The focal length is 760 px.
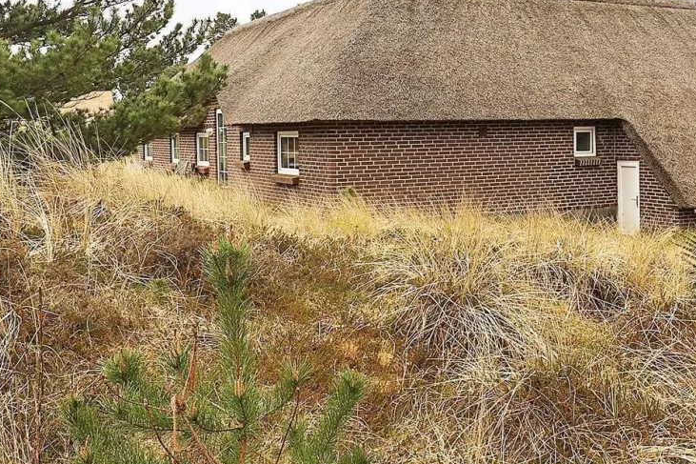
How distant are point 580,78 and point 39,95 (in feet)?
34.6

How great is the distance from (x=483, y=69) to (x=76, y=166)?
8888 millimetres

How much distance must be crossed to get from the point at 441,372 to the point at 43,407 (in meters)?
2.66

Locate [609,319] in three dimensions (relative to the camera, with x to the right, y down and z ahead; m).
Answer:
(2.19, 0.72, 6.16)

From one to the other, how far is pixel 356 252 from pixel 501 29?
10.5 metres

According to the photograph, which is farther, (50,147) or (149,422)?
(50,147)

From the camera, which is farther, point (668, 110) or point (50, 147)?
point (668, 110)

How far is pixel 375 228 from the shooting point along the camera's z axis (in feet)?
27.5

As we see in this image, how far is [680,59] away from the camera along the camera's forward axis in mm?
17888

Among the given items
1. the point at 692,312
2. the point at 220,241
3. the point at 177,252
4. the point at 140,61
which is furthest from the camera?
the point at 140,61

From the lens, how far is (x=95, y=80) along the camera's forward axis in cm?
1113

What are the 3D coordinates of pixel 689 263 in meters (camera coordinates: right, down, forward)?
(3.37, 0.31, 7.18)

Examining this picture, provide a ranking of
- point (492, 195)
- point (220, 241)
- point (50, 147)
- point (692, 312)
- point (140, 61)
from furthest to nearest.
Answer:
point (492, 195), point (140, 61), point (50, 147), point (692, 312), point (220, 241)

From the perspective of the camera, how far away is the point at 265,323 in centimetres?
650

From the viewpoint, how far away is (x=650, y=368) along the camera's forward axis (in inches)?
209

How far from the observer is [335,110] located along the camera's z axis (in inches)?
532

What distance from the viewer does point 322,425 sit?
326 centimetres

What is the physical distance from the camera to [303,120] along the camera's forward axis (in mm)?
13676

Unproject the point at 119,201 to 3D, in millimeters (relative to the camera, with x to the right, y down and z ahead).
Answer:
(-2356, -339, 8205)

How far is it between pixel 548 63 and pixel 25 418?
13.6 metres

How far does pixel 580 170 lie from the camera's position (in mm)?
15522

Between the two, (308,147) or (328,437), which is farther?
(308,147)

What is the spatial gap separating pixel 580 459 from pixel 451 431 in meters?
0.82
